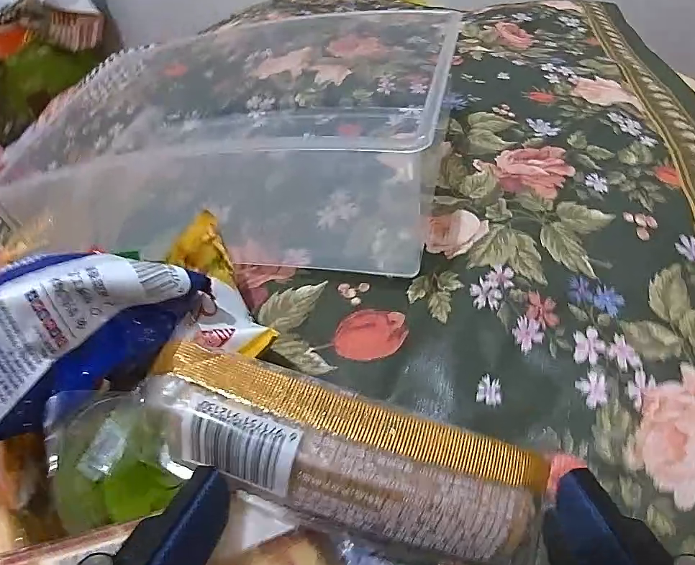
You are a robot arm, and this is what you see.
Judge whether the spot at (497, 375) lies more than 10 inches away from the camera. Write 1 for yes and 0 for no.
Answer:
0
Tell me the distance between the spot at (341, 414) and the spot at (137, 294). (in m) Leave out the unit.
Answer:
0.080
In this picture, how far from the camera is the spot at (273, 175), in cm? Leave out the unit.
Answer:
15.9
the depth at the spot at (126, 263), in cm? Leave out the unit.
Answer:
14.3
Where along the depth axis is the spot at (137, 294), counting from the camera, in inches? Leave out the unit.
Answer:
5.4
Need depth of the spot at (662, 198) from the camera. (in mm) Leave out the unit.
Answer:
197
